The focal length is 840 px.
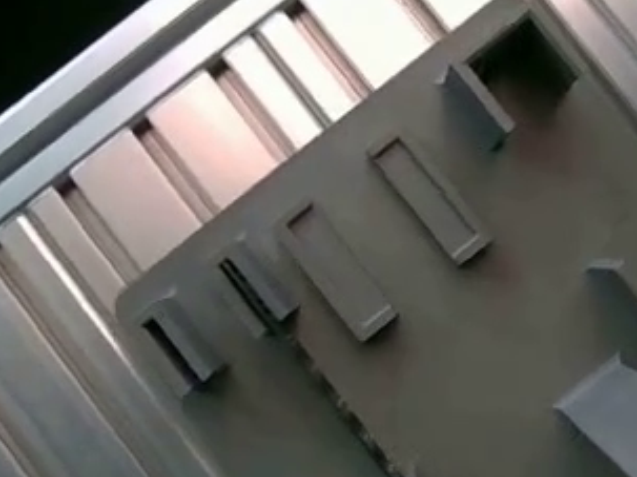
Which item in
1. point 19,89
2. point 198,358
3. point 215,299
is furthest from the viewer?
point 19,89

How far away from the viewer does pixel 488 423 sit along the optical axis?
0.327 metres

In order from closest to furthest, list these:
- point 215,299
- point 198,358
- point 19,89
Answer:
1. point 198,358
2. point 215,299
3. point 19,89

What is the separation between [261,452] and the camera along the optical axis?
33.5 centimetres

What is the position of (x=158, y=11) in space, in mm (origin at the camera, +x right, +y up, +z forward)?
(-66, 94, 345)

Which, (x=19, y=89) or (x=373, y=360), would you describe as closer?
(x=373, y=360)

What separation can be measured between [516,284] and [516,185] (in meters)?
0.039

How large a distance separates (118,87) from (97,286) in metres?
0.083

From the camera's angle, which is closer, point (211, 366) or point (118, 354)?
point (211, 366)

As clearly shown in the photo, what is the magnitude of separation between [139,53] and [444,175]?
0.136 metres

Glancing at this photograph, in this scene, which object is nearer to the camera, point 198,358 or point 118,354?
point 198,358

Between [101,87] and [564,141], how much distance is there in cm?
19.1

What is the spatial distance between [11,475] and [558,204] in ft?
0.805

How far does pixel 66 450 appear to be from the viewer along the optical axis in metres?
0.348

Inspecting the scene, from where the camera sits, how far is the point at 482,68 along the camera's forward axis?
31.7 centimetres

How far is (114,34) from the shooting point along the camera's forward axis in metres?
0.347

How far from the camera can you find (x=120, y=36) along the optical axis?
34.7 centimetres

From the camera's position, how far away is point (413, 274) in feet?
1.080

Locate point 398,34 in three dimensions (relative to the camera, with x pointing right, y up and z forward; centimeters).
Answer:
(3.3, 8.4, 33.7)

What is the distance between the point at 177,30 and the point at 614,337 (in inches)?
8.54

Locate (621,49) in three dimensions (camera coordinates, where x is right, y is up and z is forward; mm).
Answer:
(123, 77, 328)

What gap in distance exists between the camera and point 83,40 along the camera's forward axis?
117.6 centimetres

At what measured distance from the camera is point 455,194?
0.316 metres
